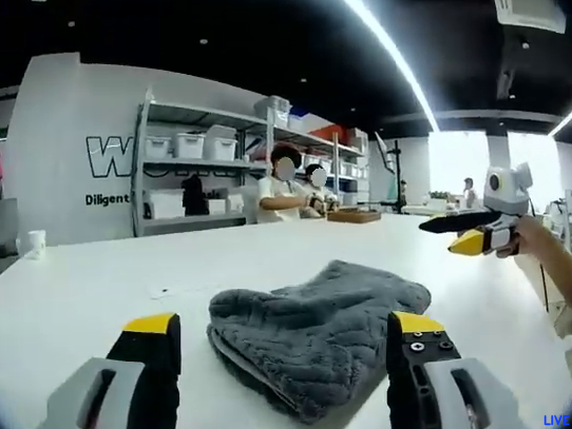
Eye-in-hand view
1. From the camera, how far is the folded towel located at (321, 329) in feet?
approx. 0.6 feet
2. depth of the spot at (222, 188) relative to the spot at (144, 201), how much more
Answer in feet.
approx. 2.6 feet
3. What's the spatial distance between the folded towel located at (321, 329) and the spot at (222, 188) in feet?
approx. 9.1 feet
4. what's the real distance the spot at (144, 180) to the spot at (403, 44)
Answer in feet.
approx. 12.1 feet
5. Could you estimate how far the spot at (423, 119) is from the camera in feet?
approx. 13.4 feet
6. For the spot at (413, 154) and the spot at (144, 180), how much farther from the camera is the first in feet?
approx. 9.0 feet
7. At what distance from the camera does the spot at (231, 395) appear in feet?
approx. 0.5 feet
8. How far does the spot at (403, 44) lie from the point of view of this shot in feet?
approx. 6.6 feet
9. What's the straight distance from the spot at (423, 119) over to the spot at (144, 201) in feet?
approx. 18.0 feet
